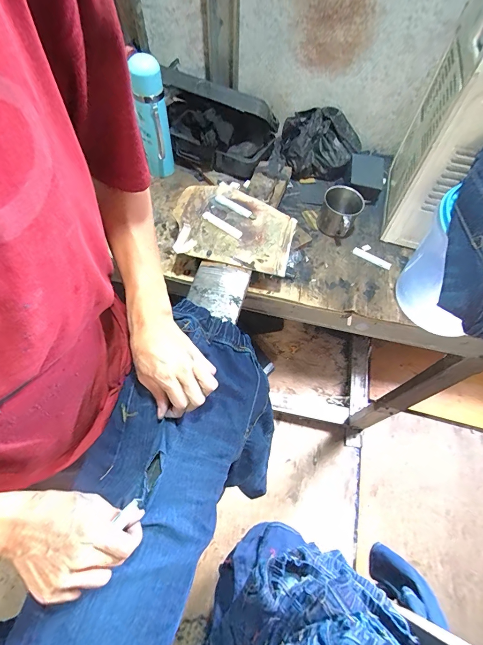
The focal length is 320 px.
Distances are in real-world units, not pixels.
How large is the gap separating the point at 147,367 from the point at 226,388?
12.4 centimetres

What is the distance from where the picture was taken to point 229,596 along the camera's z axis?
33.17 inches

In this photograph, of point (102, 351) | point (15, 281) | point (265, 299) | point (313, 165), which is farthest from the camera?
point (313, 165)

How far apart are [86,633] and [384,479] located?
47.68 inches

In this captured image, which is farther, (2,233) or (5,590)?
(5,590)

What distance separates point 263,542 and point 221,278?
2.642 ft

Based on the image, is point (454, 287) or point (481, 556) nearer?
point (454, 287)

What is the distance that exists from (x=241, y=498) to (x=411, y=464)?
700 mm

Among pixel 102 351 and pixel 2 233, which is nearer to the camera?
pixel 2 233

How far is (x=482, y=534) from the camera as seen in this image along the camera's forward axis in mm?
1218

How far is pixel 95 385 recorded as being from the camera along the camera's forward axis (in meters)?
0.41

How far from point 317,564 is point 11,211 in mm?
881

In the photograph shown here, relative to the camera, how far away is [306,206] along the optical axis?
2.492 feet

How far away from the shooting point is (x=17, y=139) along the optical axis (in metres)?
0.20

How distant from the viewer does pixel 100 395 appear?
43.2 cm

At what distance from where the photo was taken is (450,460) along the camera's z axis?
132.5cm

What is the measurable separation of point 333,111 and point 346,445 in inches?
45.59

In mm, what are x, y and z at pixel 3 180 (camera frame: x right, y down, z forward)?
(-146, -88, 197)

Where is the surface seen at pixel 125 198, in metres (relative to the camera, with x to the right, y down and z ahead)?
(-0.140, -0.151, 0.389)

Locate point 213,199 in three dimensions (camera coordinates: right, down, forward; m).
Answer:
(-0.058, -0.249, 0.651)

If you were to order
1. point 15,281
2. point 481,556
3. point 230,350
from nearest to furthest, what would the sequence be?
point 15,281, point 230,350, point 481,556

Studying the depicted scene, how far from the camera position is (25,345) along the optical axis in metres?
0.26

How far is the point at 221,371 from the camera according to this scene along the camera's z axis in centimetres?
47.6
